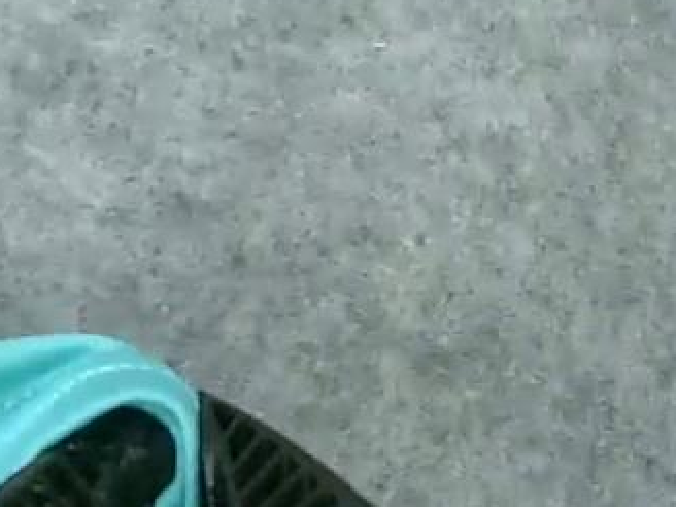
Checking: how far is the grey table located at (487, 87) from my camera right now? It's about 18.9 cm away.
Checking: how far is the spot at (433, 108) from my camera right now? It's about 18.5 cm away.
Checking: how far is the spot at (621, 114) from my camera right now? It's about 19.8 cm away.
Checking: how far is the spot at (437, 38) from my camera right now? It's about 18.6 cm away.
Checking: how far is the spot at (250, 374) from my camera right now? It's about 16.9 cm away.
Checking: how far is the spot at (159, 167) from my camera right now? It's about 16.6 cm away.
